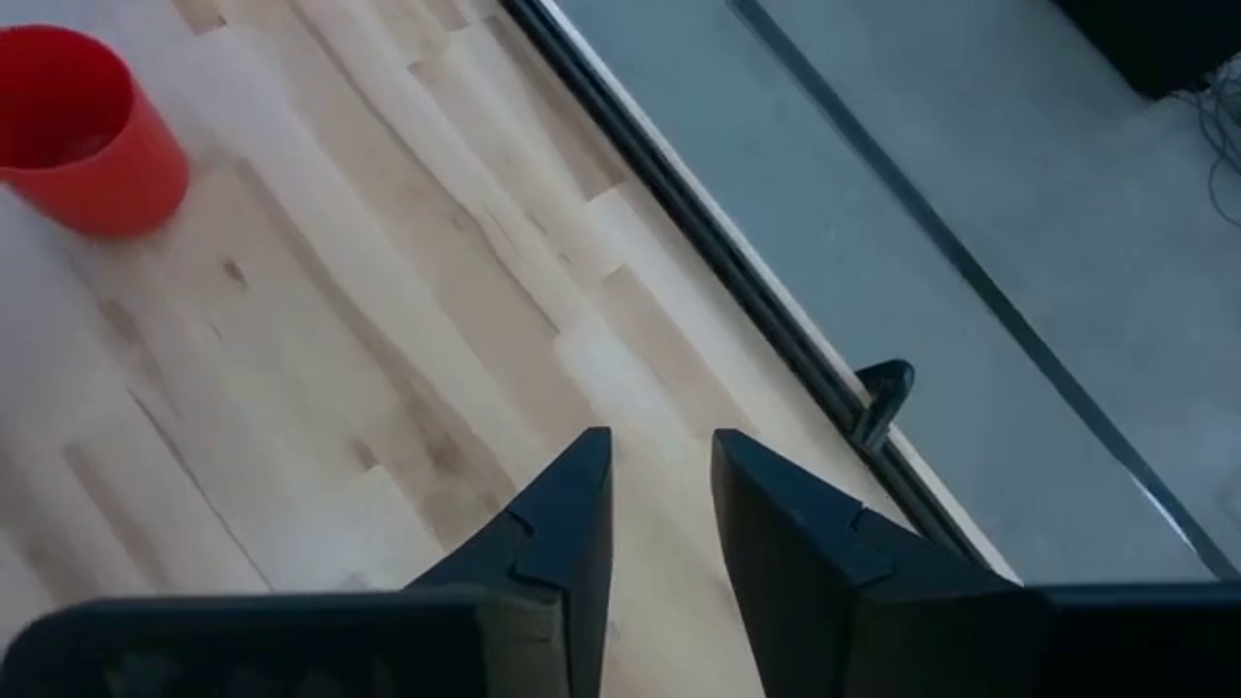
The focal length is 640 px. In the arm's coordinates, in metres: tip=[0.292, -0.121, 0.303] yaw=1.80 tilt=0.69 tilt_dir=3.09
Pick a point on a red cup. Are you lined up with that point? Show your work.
Red cup: at (123, 194)
Going straight down, the gripper lands at: (524, 518)
Error right in the picture ~ -0.235 m
Error up in the picture ~ 0.169 m
Picture right, in the arm's axes = (cos(yaw), sin(yaw)) = (cos(1.80), sin(1.80)) = (-0.227, 0.974)
Picture up, in the arm's axes = (-sin(yaw), cos(yaw)) = (-0.974, -0.227)
Move = error right * picture right + error up * picture up = -0.235 * (-0.227, 0.974) + 0.169 * (-0.974, -0.227) = (-0.111, -0.267) m
Goal = tip + move = (0.292, -0.121) + (-0.111, -0.267) = (0.181, -0.388) m
Length of the move = sqrt((-0.111)**2 + (-0.267)**2) = 0.289 m
Lined up (within 0.02 m)? 0.289 >= 0.02, so no
